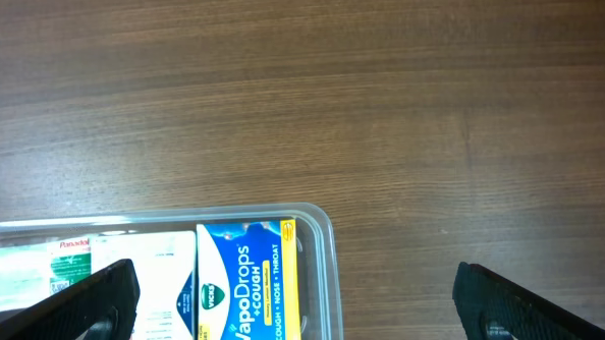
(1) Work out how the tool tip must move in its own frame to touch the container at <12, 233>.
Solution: left: 26.7 cm / down: 11.7 cm / forward: 16.8 cm
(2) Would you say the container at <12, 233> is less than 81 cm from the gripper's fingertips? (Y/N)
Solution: Y
